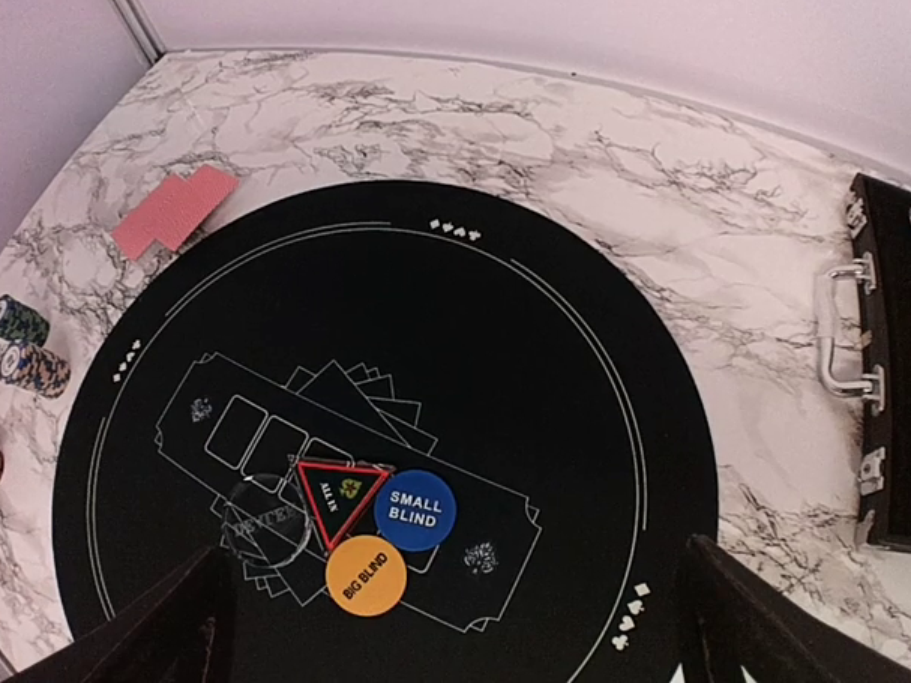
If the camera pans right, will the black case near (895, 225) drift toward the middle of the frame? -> yes
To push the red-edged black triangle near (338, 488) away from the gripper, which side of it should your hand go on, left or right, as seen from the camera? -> right
